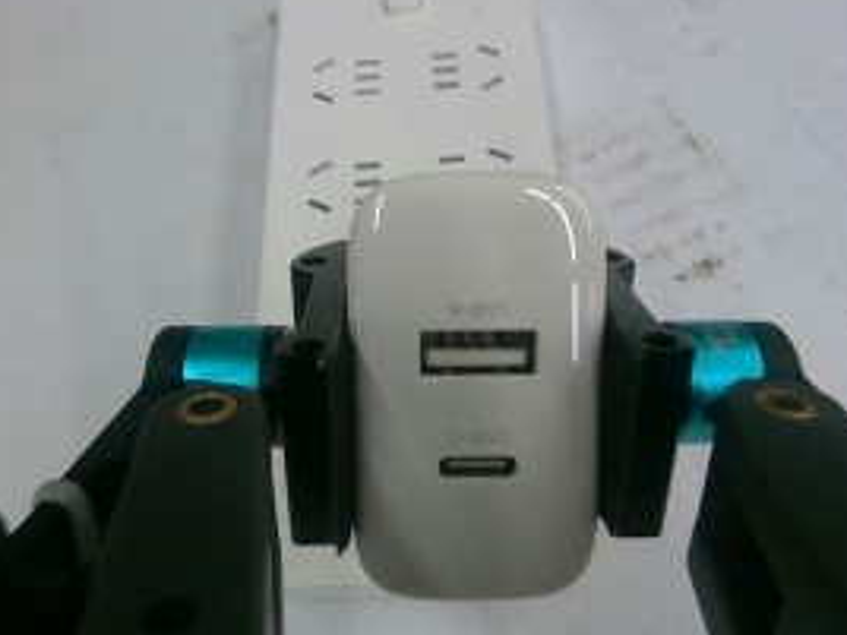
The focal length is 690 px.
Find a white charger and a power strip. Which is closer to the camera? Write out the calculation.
White charger: pixel (478, 247), depth ≈ 9.4 cm
Power strip: pixel (409, 61), depth ≈ 22.2 cm
Comparison: 9.4 < 22.2
Answer: white charger
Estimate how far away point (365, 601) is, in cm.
18.2
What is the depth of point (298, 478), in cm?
9.0
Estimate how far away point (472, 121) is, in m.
0.209
